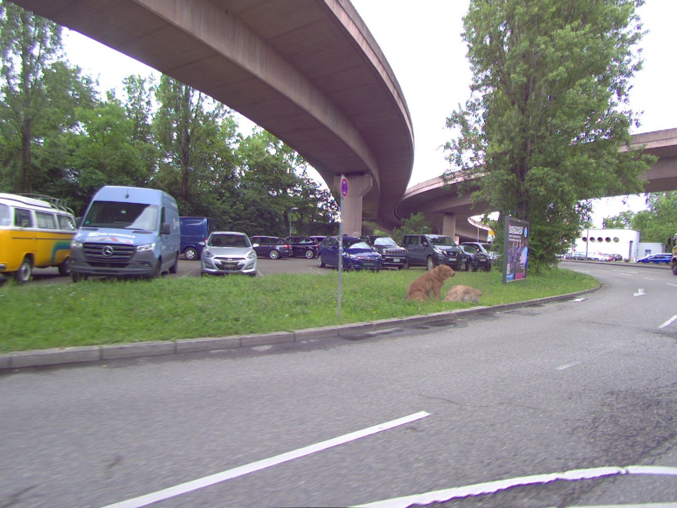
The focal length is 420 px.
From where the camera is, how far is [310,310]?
8923 millimetres

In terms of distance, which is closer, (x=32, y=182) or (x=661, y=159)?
(x=32, y=182)

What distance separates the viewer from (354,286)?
11.8m

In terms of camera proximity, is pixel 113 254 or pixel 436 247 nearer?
pixel 113 254

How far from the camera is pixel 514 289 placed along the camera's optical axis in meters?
15.5

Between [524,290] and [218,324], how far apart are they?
494 inches

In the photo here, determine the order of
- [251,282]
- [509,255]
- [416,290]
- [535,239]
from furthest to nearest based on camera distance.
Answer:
[535,239]
[509,255]
[416,290]
[251,282]

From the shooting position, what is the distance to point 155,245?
10434 millimetres

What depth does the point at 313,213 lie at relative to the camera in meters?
60.1

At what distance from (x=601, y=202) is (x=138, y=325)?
3269cm

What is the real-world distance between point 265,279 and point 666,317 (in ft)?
33.9

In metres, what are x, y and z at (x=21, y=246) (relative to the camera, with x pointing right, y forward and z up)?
(-7.17, 9.11, 0.17)

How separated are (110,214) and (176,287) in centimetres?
397

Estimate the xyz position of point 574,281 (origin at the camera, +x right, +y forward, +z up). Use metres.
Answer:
(11.45, 20.78, -1.31)

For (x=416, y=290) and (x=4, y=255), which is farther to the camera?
(x=416, y=290)

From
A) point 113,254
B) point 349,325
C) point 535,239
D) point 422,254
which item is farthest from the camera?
point 422,254

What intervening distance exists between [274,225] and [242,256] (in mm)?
29399

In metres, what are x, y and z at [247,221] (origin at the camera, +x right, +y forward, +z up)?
(-8.70, 39.44, 3.02)

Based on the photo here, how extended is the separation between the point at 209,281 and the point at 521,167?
21082 millimetres

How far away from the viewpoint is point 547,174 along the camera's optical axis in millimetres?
21557

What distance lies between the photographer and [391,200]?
78.1 m

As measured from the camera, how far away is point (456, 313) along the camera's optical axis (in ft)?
36.4

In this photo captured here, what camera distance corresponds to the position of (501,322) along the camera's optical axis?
31.7ft
